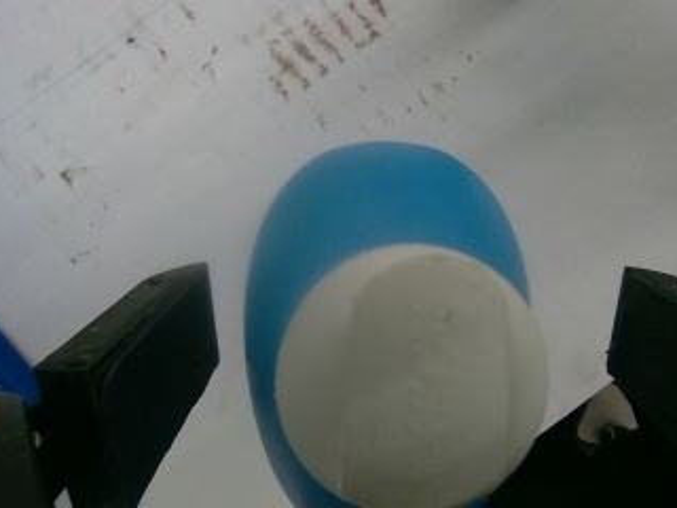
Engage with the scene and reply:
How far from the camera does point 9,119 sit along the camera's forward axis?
241 mm

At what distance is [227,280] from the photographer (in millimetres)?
243

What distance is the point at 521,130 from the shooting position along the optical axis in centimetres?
23.6

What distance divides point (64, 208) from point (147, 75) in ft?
0.262

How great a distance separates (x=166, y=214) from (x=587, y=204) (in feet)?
0.728

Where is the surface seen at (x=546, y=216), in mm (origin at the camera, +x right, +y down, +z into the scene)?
(111, -20, 239)

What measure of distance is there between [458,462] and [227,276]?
0.209 meters

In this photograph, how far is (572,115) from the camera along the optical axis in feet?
0.773

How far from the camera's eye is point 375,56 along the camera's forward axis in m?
0.236

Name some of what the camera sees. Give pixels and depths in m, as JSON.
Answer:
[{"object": "white cap", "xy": [415, 371], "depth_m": 0.046}]

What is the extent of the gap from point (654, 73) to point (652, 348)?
22.0 cm

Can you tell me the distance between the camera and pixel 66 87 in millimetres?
239

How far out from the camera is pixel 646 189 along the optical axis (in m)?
0.237

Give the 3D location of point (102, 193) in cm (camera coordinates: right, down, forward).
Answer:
(-12.0, -3.1, 24.1)

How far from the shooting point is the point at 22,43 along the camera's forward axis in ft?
0.783
